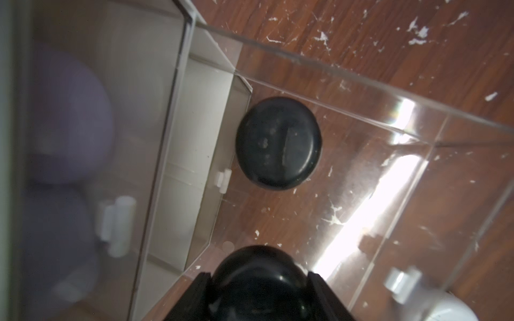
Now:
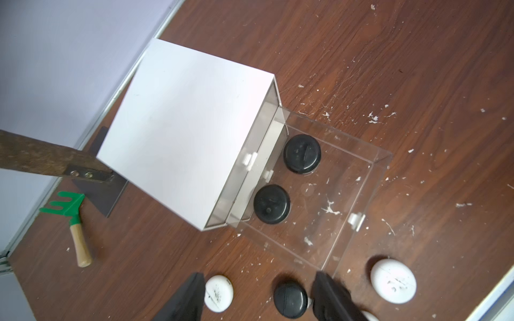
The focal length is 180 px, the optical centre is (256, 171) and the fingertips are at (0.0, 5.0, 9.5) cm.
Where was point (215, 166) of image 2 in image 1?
out of view
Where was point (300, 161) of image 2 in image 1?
[275, 167]
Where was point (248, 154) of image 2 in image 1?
[107, 203]
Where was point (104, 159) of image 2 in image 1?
out of view
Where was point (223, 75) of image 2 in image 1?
out of view
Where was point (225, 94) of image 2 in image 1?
out of view
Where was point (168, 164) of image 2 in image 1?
out of view
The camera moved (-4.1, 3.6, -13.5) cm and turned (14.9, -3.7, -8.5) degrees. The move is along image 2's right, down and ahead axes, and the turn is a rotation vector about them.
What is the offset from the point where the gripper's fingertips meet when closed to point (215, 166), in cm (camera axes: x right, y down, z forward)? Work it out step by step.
Same point in image 1: out of view, so can't triangulate
Depth ≈ 17.1 cm
Right of the camera = (x − centre x) × depth / focal length = (215 − 256) × 17.1 / 180 = -3.9 cm
Down from the camera = (y − centre y) × depth / focal length = (166 − 171) × 17.1 / 180 = -0.5 cm
From the fingertips = (right, down, depth) − fingertips = (-3.9, -0.5, 17.1) − (0.0, 5.0, 9.5) = (-3.9, -5.5, 7.6) cm
Between the fingers? no
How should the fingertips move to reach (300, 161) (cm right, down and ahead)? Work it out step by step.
Same point in image 1: (275, 167)
Lens distortion: small
With the camera's turn undone = (275, 167) rotated by (-14.9, 3.7, 8.5) degrees = (284, 219)
Parallax in y = 219 − 161 = 58 px
Pixels from centre = 219 − 171 = 48 px
Depth = (focal length × move down − pixels from centre × move ahead) / parallax = (180 × 3.6 − 48 × (-13.5)) / 58 = (648 − (-648)) / 58 = 1296 / 58 = 22.3 cm
Right of the camera = (x − centre x) × depth / focal length = (300 − 256) × 22.3 / 180 = 5.5 cm
Down from the camera = (y − centre y) × depth / focal length = (161 − 171) × 22.3 / 180 = -1.2 cm
From the fingertips = (right, down, depth) − fingertips = (5.5, -1.2, 22.3) − (0.0, 5.0, 9.5) = (5.5, -6.2, 12.8) cm
Between the fingers? no
